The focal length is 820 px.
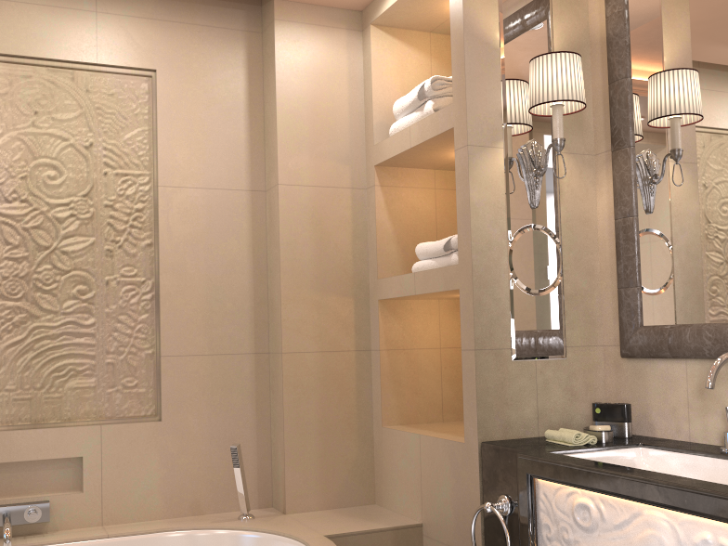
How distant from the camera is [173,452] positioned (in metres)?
3.03

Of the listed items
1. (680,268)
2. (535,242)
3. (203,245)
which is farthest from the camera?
(203,245)

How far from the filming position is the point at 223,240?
318cm

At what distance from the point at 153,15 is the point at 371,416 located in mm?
1753

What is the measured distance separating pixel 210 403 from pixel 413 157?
1204 mm

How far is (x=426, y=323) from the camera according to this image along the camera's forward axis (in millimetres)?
3259

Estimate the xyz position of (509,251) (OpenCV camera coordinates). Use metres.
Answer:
(0.46, -0.07, 2.63)

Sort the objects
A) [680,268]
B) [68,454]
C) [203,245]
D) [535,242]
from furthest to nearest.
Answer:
[203,245]
[68,454]
[535,242]
[680,268]

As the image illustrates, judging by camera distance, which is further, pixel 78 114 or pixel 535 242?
pixel 78 114

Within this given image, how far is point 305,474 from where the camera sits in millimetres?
3076

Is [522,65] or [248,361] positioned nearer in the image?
[522,65]

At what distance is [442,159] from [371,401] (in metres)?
0.97

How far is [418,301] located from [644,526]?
1.53 meters

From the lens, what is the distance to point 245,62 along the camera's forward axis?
10.8 feet

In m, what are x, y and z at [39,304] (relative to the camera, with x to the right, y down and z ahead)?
(-1.16, 0.11, 2.91)

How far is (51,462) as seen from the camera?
2.89 metres

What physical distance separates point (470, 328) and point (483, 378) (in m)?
0.16

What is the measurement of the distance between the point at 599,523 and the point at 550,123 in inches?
52.0

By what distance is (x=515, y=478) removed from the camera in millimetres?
2342

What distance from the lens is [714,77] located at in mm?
2327

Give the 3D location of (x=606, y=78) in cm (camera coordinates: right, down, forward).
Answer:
(80, -64, 275)

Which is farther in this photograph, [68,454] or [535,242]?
[68,454]

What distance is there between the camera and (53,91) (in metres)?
2.99
